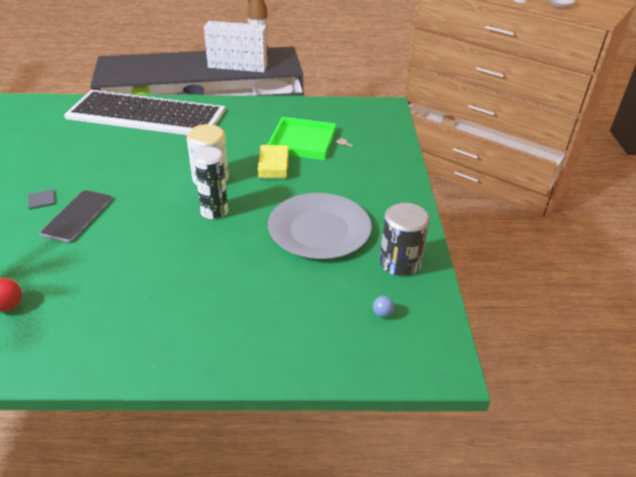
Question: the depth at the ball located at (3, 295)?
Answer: 0.9 metres

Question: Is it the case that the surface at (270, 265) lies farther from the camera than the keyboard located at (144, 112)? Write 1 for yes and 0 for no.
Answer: 0

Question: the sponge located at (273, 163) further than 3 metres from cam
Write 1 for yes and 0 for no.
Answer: 0

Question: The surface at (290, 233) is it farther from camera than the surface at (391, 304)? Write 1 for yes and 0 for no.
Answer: 1

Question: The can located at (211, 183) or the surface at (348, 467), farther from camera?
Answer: the surface at (348, 467)

